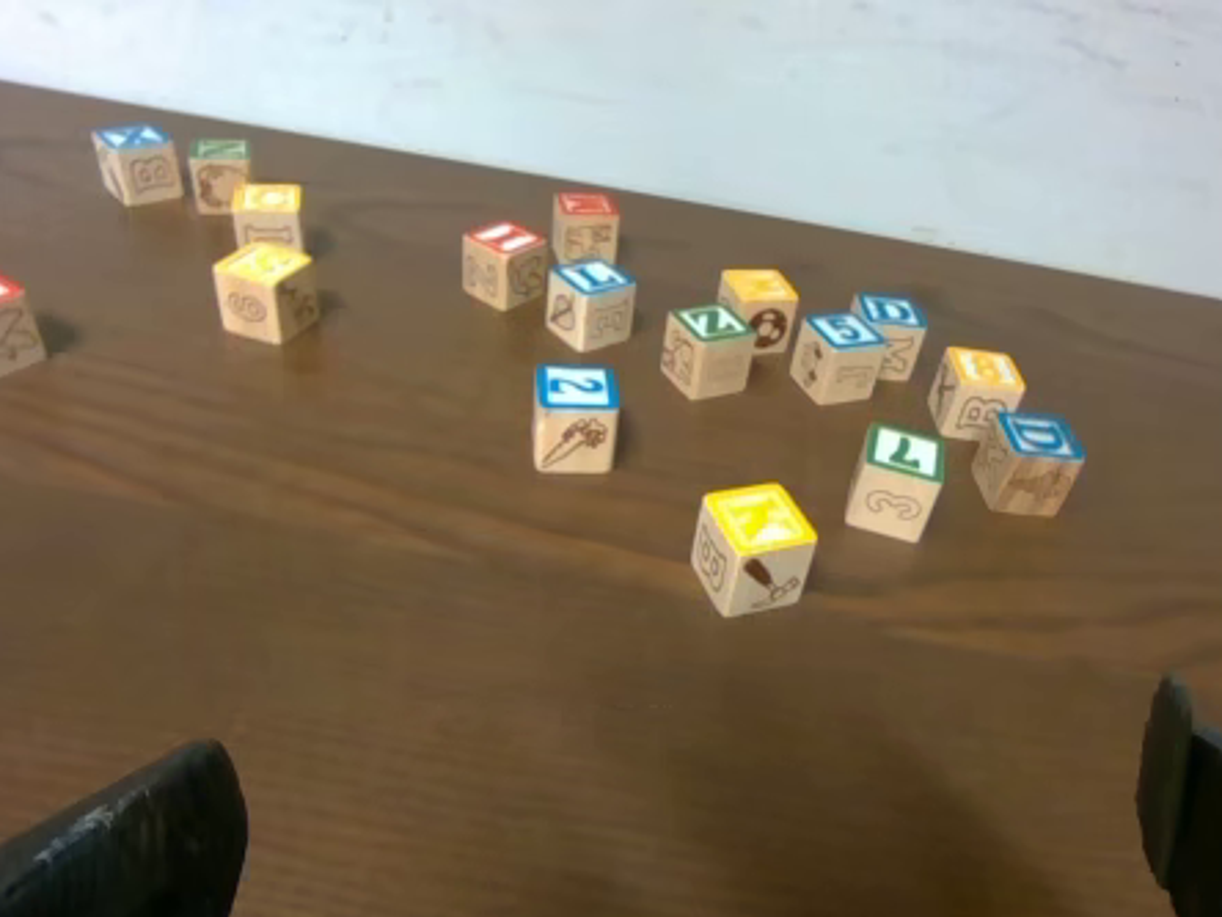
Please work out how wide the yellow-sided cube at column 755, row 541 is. Approximately 4 centimeters.
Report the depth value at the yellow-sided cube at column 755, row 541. Somewhere near 29 centimeters.
